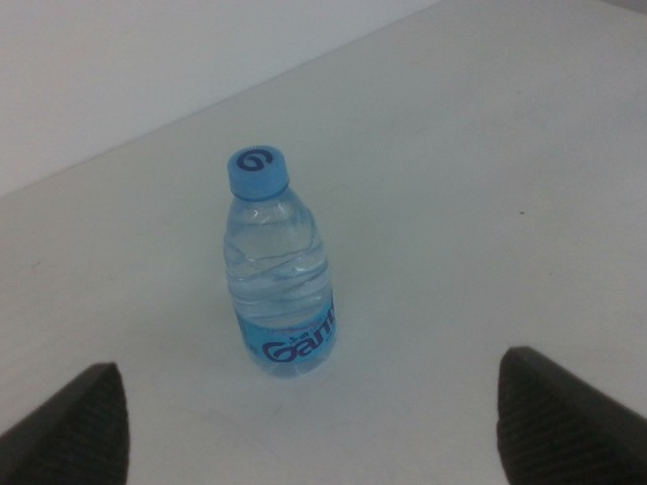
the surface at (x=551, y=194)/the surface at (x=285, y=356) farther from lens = The surface at (x=551, y=194)
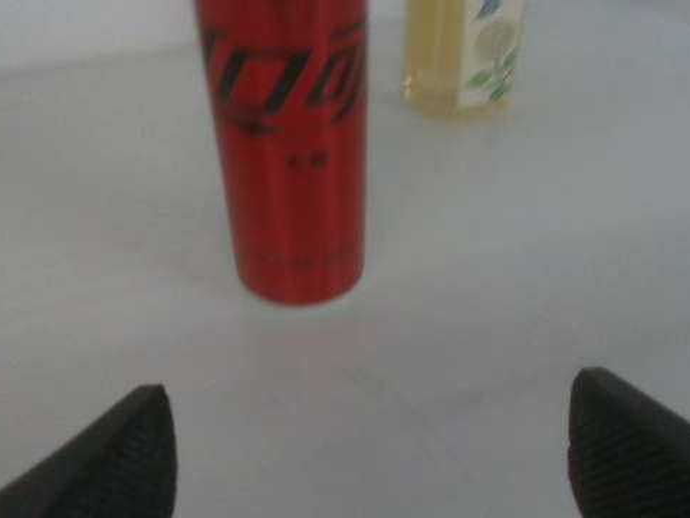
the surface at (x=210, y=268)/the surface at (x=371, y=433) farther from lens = The surface at (x=210, y=268)
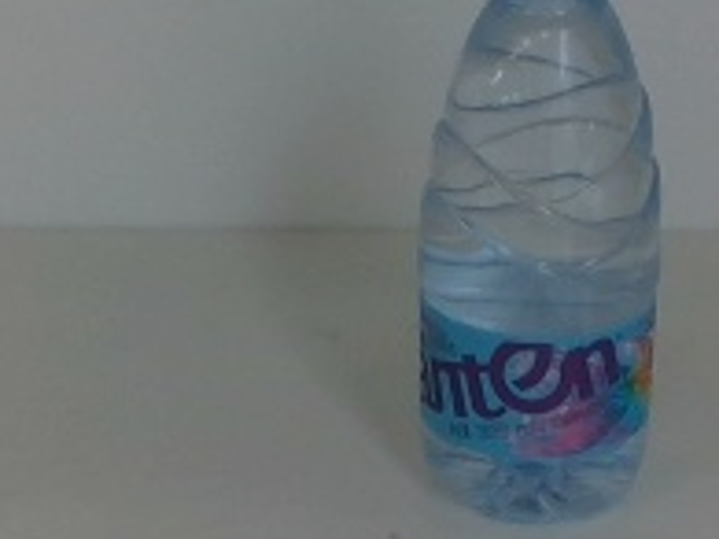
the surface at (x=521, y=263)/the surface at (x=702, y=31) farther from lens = The surface at (x=702, y=31)
